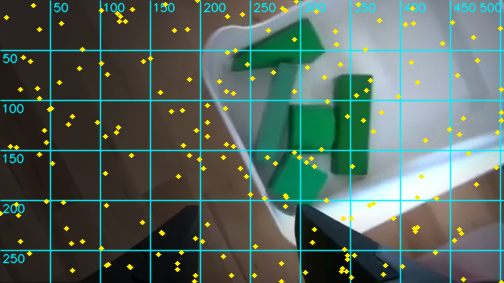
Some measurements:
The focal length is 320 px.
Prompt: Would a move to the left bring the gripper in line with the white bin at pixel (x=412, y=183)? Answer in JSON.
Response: {"result": false}

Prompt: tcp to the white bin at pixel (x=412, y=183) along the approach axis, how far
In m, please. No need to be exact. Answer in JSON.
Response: {"result_m": 0.10}

